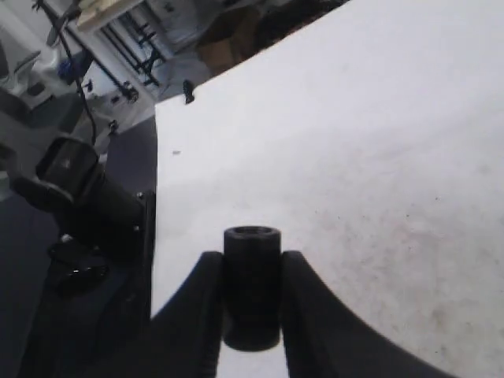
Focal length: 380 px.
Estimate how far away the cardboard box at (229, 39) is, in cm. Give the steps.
Physical span ≈ 35.7 cm
Endpoints: (200, 55), (257, 24)
Span in pixels = √((257 - 200)² + (55 - 24)²) = 65 px
Distance = focal length × physical span / span in pixels = 380 × 35.7 / 65 = 208.7 cm
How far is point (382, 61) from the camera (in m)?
0.576
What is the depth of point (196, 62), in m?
2.533
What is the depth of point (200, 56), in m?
2.145
